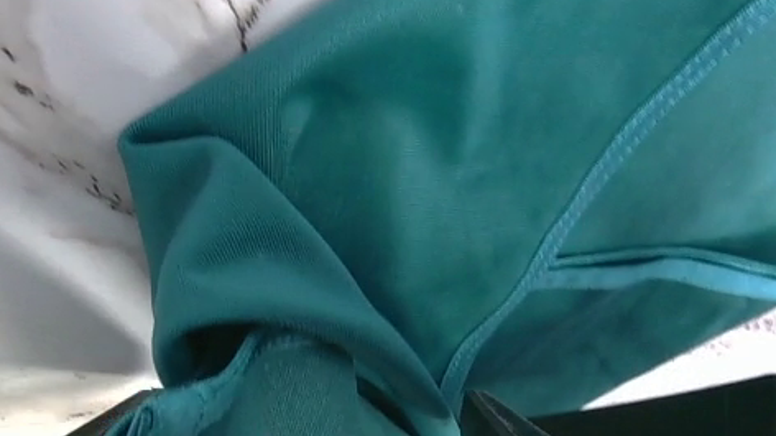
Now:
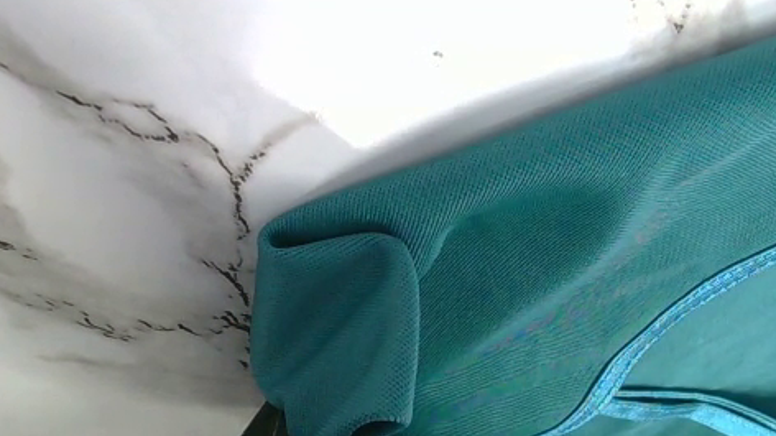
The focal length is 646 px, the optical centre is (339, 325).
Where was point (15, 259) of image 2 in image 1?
[32, 107]
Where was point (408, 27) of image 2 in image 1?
out of view
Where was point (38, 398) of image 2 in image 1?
[42, 287]
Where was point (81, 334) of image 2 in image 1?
[89, 205]
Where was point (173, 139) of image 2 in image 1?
out of view
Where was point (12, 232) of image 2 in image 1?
[32, 74]
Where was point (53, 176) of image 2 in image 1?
[76, 9]
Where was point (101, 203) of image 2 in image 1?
[119, 43]
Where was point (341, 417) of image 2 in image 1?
moved
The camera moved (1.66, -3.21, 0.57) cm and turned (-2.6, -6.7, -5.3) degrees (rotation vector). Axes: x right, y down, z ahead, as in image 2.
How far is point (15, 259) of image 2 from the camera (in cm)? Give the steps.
Match in image 1: (32, 107)
Lens distortion: small
Without the rotation = (32, 107) rotated by (2.6, 6.7, 5.3) degrees = (137, 61)
Parallax in y = 61 - 259 = -198 px
Pixels from centre = 61 - 325 = -264 px
Depth = (focal length × move down - pixels from centre × move ahead) / parallax = (646 × (-3.21) - (-264) × 0.57) / (-198) = (-2073.66 - (-150.48)) / (-198) = -1923.18 / (-198) = 9.7 cm
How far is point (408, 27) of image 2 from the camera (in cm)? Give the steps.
Match in image 1: out of view, so can't triangulate
Depth by eye ≈ 8.5 cm
